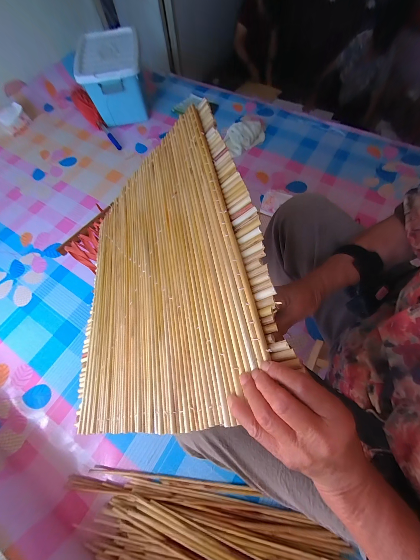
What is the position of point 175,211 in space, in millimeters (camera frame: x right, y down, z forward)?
(-59, -118, 359)

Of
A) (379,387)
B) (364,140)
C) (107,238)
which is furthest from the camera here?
(364,140)

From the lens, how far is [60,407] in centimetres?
63.1

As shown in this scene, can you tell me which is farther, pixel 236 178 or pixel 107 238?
pixel 107 238

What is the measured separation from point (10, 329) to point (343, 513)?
96.8cm

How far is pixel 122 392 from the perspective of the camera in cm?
32.7

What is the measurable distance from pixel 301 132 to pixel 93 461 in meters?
1.411

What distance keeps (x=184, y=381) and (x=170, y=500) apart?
0.513 meters

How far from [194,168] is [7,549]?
817 mm

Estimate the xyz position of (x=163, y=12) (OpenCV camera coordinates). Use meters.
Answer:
(-0.392, -2.233, 1.740)

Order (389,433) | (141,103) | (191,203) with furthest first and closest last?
(141,103) > (191,203) > (389,433)

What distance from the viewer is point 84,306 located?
0.747 metres

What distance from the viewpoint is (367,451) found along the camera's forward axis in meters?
0.242

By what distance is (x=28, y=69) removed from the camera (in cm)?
108.2

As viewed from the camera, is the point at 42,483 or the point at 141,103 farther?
the point at 141,103

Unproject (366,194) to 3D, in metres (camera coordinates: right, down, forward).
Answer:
(0.628, -0.345, 0.837)

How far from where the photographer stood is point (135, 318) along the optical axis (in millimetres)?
356

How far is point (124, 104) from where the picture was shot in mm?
983

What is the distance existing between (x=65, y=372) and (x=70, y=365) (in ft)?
0.073

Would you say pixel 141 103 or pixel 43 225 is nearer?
pixel 43 225

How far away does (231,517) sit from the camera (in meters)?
0.519

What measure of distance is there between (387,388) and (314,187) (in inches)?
34.14

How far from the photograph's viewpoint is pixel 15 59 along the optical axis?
1041mm
